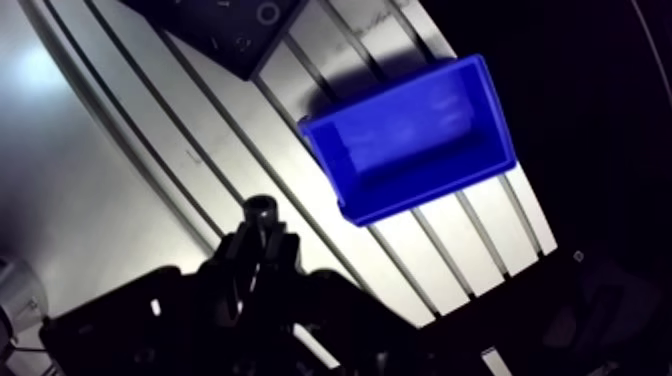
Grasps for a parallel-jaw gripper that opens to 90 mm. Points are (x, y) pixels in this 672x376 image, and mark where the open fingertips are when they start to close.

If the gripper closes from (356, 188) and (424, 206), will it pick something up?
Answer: No

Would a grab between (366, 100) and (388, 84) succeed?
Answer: No

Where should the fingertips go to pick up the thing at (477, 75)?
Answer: [[408, 66], [419, 88]]

